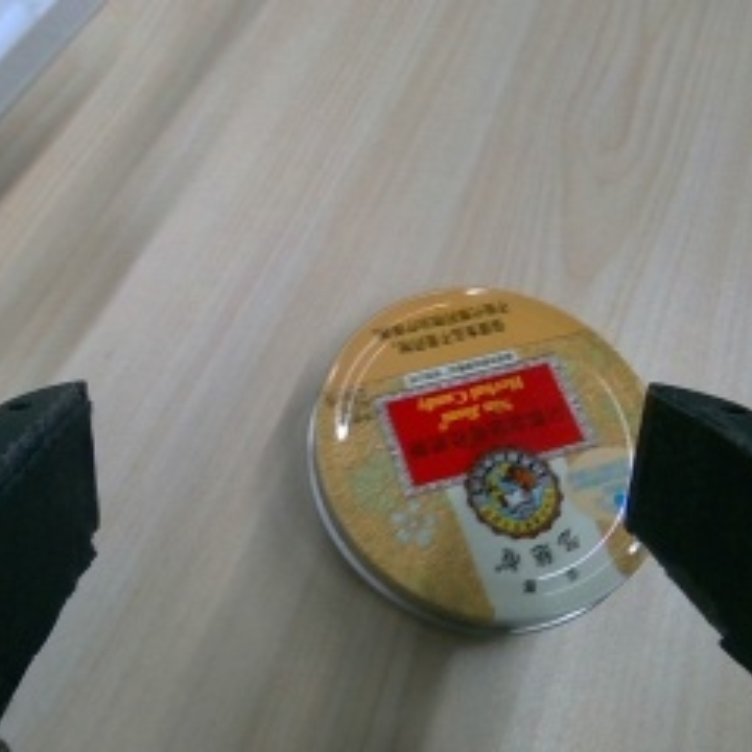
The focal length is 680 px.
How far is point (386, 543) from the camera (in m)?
0.12
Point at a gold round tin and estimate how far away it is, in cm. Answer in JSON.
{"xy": [477, 415], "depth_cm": 13.5}
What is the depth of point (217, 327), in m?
0.17
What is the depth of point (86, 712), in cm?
13.1
